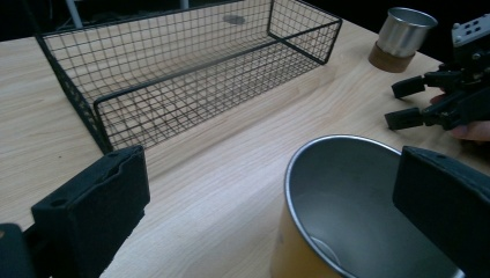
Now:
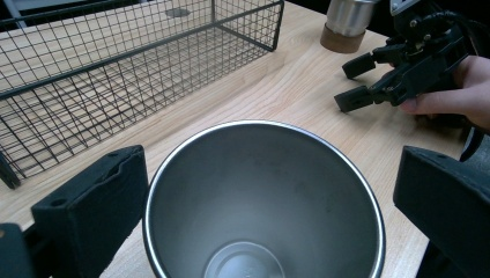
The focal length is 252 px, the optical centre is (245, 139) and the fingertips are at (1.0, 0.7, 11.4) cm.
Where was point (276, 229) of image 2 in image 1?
[343, 228]
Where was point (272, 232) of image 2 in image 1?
[336, 229]
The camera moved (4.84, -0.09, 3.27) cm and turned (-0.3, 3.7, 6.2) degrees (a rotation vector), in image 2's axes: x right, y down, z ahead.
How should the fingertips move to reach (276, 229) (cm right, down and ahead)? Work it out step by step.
In image 1: (343, 228)
Lens distortion: small
Without the rotation = (343, 228) rotated by (0.3, -3.7, -6.2) degrees = (333, 214)
Shift in x = 333 - 276 = 57 px
Pixels from centre = 333 - 245 = 88 px
Depth = (focal length * move right - pixels from centre * move ahead) / shift = (252 * 4.84 - 88 * 3.27) / 57 = (1219.68 - 287.76) / 57 = 931.92 / 57 = 16.3 cm
Right of the camera = (x - centre x) * depth / focal length = (276 - 245) * 16.3 / 252 = 2.0 cm
Down from the camera = (y - centre y) * depth / focal length = (229 - 139) * 16.3 / 252 = 5.8 cm
Offset = (right, down, depth) - fingertips = (2.0, 5.8, 16.3) - (1.0, 0.7, 11.4) = (1.0, 5.1, 4.9) cm
Between the fingers? no
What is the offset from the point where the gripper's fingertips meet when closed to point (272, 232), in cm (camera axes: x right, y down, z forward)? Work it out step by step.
In image 1: (336, 229)
Lens distortion: small
Without the rotation = (336, 229) rotated by (0.3, -3.7, -6.2) degrees = (327, 216)
Shift in x = 327 - 272 = 55 px
Pixels from centre = 327 - 245 = 82 px
Depth = (focal length * move right - pixels from centre * move ahead) / shift = (252 * 4.84 - 82 * 3.27) / 55 = (1219.68 - 268.14) / 55 = 951.54 / 55 = 17.3 cm
Right of the camera = (x - centre x) * depth / focal length = (272 - 245) * 17.3 / 252 = 1.9 cm
Down from the camera = (y - centre y) * depth / focal length = (232 - 139) * 17.3 / 252 = 6.4 cm
Offset = (right, down, depth) - fingertips = (1.9, 6.4, 17.3) - (1.0, 0.7, 11.4) = (0.9, 5.7, 5.9) cm
Between the fingers? no
